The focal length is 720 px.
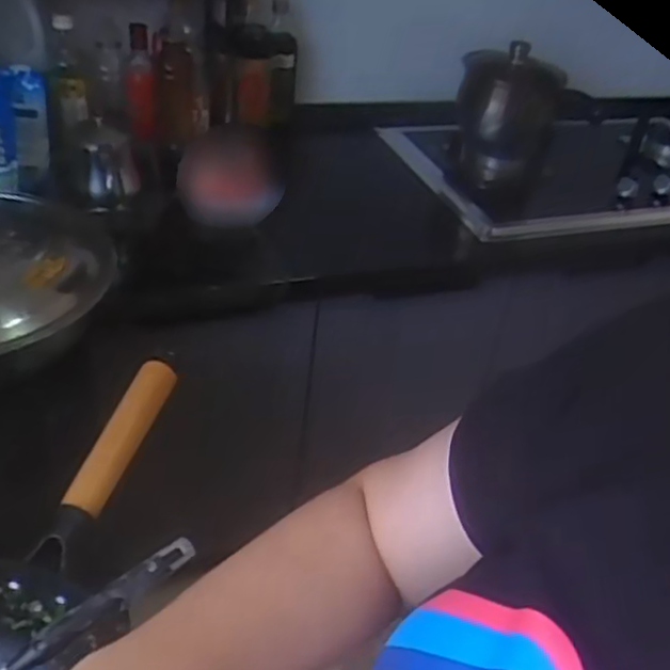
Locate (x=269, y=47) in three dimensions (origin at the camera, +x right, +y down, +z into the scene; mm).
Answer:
(-135, -589, 1470)

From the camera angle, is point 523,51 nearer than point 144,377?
No

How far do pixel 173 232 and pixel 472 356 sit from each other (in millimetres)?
534

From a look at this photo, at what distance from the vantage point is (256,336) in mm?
1069

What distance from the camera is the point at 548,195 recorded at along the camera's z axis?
147.1 centimetres

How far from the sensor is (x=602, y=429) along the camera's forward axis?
119.3 cm

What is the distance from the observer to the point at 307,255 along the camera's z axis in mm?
1335

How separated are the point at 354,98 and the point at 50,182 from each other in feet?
2.773

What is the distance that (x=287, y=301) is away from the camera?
103.2 cm

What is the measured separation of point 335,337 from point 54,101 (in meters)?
0.558

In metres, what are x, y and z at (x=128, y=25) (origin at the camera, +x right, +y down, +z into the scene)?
(-0.361, -0.541, 1.252)

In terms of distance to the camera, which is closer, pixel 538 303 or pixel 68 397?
pixel 68 397

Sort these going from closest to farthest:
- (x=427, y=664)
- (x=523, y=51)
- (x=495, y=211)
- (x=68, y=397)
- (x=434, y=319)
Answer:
(x=427, y=664) < (x=68, y=397) < (x=434, y=319) < (x=523, y=51) < (x=495, y=211)

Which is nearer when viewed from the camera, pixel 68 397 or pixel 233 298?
pixel 68 397

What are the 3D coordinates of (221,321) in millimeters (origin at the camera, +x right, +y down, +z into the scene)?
(-161, -19, 1015)

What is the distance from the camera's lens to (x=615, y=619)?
2.996 feet

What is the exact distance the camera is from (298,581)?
35.3 cm

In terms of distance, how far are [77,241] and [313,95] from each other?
0.924 m

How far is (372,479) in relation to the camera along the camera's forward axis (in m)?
0.401

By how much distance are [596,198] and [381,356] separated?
2.239 ft

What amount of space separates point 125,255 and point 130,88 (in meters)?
0.332

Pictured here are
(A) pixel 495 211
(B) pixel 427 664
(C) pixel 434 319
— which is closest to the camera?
(B) pixel 427 664

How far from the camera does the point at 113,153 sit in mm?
1004
